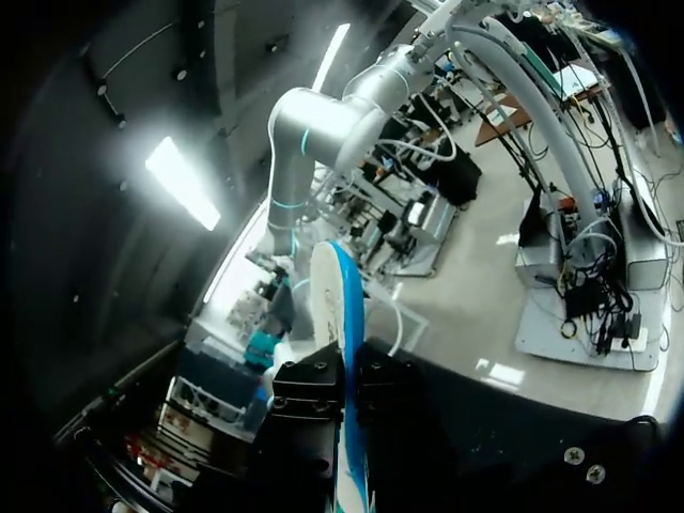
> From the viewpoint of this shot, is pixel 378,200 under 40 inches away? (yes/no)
No
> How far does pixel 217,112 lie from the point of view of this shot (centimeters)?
208.8 centimeters
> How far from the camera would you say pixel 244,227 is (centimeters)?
498.7 centimeters
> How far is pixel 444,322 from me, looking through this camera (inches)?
57.0 inches
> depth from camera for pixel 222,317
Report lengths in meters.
4.611 meters
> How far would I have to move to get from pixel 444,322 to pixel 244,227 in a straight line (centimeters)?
491.4 centimeters
